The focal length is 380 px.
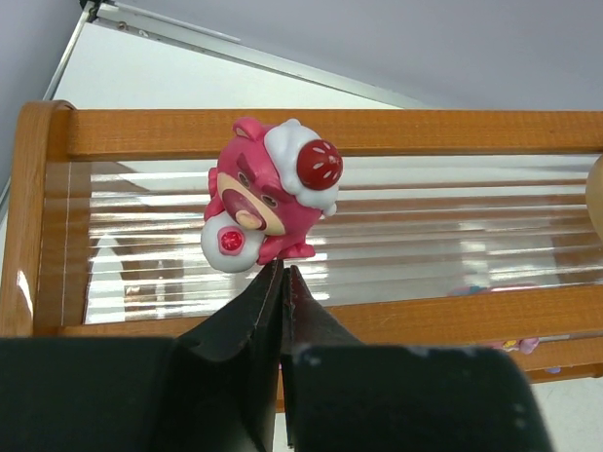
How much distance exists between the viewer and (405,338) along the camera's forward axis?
0.491 ft

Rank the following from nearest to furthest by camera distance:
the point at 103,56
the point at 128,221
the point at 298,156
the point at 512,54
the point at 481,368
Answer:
the point at 481,368 < the point at 298,156 < the point at 128,221 < the point at 512,54 < the point at 103,56

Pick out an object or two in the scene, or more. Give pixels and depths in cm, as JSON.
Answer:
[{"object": "top tier", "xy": [376, 131], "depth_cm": 16.9}, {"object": "red-and-white cap", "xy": [315, 167], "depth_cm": 11.8}]

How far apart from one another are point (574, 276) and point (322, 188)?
0.14m

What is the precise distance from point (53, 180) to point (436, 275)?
158mm

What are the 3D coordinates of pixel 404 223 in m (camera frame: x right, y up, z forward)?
(0.048, 0.001, 0.179)

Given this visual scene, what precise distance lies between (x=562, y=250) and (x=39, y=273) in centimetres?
21.7

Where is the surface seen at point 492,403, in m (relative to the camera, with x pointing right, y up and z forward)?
(0.015, -0.014, 0.030)

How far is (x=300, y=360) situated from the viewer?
3.3cm

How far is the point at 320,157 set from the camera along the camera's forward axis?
4.63 inches

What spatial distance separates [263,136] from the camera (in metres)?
0.13

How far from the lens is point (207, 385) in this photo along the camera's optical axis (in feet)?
0.14

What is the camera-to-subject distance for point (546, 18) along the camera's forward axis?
38.1 centimetres

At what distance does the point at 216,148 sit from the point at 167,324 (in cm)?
7.2

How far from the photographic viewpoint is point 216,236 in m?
0.13

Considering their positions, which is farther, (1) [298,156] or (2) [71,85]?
(2) [71,85]

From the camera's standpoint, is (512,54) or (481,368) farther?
(512,54)

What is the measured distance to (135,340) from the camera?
34 millimetres
